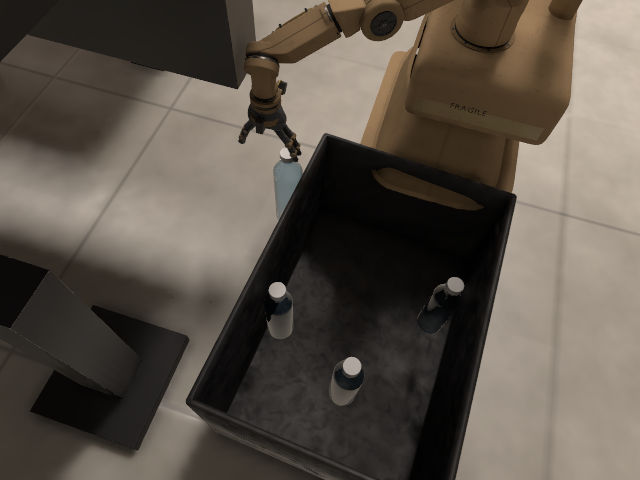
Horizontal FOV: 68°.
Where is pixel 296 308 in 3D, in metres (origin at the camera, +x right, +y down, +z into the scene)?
(-0.057, 0.165, 1.136)

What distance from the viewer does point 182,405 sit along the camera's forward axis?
3.370 feet

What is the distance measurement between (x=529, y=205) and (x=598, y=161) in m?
0.30

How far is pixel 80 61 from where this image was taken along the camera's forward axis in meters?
1.54

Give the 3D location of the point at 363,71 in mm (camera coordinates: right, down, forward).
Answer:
(145, -562, 1574)

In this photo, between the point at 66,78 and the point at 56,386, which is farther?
the point at 66,78

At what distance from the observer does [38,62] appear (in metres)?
1.53

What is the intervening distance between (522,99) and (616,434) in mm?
762

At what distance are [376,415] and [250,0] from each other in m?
0.85

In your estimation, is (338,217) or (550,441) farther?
(338,217)

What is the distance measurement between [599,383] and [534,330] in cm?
17.6

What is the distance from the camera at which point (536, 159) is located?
1415mm

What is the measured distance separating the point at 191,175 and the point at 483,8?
860 millimetres

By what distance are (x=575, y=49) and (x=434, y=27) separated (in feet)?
3.54

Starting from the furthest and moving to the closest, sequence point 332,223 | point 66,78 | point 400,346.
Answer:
point 66,78 > point 332,223 > point 400,346

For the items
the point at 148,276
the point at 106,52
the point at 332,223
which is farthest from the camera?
the point at 332,223

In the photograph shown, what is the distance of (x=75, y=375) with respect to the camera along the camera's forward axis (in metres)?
0.87

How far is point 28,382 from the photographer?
3.404 ft

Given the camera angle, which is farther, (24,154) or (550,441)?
(24,154)

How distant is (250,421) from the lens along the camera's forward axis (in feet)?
3.30

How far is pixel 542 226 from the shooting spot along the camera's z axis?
1297 millimetres

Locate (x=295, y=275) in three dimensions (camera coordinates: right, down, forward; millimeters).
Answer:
(-61, 89, 1179)

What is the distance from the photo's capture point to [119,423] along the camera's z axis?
0.98 metres
